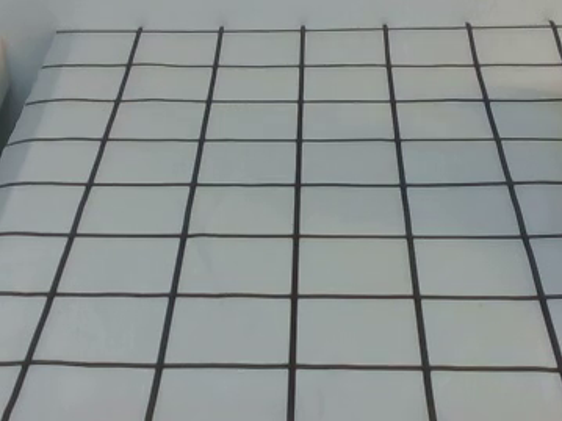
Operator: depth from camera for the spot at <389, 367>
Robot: around 40.2 centimeters
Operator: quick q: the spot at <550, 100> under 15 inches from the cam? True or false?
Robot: false
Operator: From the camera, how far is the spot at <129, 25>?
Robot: around 66.4 centimeters
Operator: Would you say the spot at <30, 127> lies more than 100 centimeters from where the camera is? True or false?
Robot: false
